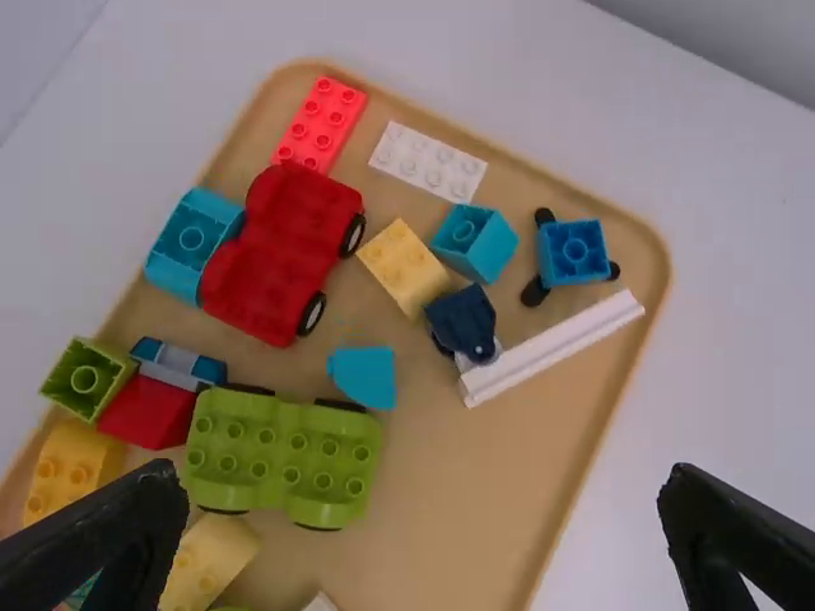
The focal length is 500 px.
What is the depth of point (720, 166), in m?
0.31
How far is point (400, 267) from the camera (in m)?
0.27
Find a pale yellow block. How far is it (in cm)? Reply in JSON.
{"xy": [210, 560], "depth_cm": 24.0}
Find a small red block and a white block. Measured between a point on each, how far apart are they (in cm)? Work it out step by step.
Small red block: pixel (318, 125), depth ≈ 29.7 cm
White block: pixel (428, 162), depth ≈ 29.4 cm
Difference in the image plane ≈ 6.9 cm
Depth difference = 29.7 - 29.4 = 0.3 cm
Straight-line distance = sqrt(difference in the image plane^2 + depth difference^2) = sqrt(6.9^2 + 0.3^2) = 6.9 cm
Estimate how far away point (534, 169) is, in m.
0.30
